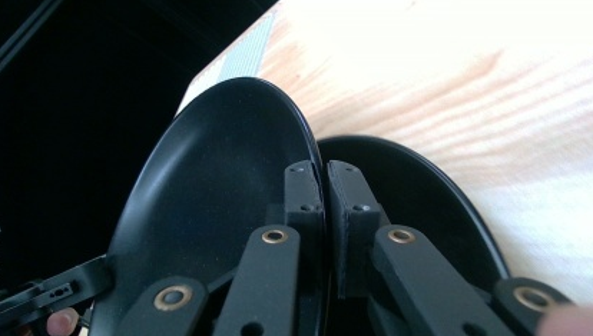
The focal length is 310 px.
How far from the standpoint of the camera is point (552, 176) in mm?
132

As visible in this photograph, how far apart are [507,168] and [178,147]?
0.665 ft

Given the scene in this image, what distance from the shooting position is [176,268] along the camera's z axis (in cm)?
19.9

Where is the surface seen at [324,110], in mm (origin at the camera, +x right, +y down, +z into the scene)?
(25, -51, 278)

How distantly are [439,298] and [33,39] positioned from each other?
1.353m

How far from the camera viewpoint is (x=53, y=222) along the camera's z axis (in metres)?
1.082

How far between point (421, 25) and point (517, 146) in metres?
0.133

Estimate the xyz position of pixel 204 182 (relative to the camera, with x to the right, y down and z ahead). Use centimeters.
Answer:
(-6.2, 1.0, 20.9)

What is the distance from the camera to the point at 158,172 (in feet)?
0.769

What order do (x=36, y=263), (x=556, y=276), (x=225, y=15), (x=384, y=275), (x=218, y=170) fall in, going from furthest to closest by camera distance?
1. (x=225, y=15)
2. (x=36, y=263)
3. (x=218, y=170)
4. (x=556, y=276)
5. (x=384, y=275)

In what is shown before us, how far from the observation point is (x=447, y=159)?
0.171 metres

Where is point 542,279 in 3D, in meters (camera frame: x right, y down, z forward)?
(0.094, 0.043, 0.119)

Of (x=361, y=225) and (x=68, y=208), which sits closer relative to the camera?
(x=361, y=225)

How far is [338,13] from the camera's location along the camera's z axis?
1.131 ft

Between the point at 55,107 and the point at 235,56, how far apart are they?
85.7 centimetres

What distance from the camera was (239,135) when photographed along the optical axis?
7.42 inches

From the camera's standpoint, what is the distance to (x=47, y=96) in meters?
1.029

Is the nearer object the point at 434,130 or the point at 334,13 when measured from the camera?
the point at 434,130

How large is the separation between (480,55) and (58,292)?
311mm

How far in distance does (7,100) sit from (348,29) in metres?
1.157

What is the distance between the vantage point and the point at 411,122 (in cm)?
20.1

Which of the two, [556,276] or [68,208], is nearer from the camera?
[556,276]

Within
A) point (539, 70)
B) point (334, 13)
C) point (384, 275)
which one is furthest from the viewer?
point (334, 13)
